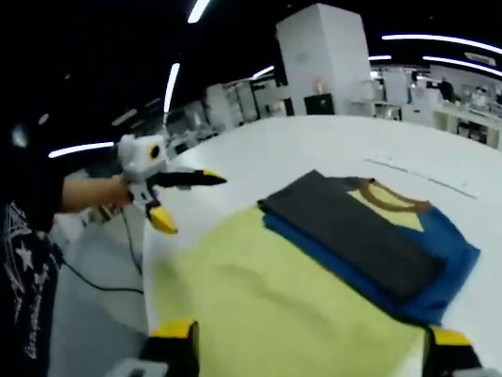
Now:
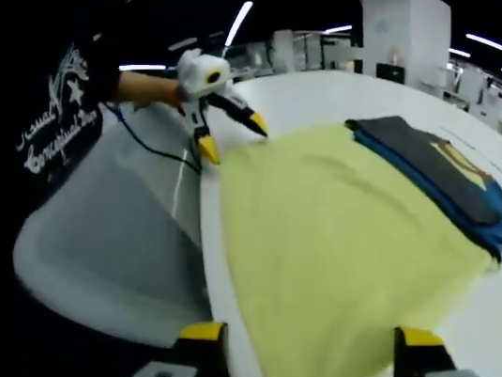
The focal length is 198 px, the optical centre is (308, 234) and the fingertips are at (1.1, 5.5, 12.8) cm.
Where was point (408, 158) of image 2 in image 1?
[319, 236]
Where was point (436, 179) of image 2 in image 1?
[352, 253]
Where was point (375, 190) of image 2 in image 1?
[286, 299]
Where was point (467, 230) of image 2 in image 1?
[392, 312]
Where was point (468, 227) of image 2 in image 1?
[393, 307]
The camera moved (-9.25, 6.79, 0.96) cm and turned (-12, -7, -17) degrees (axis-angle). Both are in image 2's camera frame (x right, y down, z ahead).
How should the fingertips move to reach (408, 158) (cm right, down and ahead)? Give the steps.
In image 1: (319, 236)
Lens distortion: too large to triangulate
Depth ≈ 24.3 cm
Right of the camera ≈ 14.4 cm
Down from the camera ≈ -10.9 cm
From the fingertips = (right, down, depth) - fingertips = (14.4, -10.9, 24.3) - (1.1, 5.5, 12.8) = (13.3, -16.4, 11.5) cm
Would closing now pinch that exact spot? no
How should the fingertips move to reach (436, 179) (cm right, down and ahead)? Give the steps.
In image 1: (352, 253)
Lens distortion: too large to triangulate
Depth ≈ 21.6 cm
Right of the camera ≈ 17.1 cm
Down from the camera ≈ -7.4 cm
From the fingertips = (right, down, depth) - fingertips = (17.1, -7.4, 21.6) - (1.1, 5.5, 12.8) = (16.0, -12.9, 8.8) cm
Would closing now pinch that exact spot? no
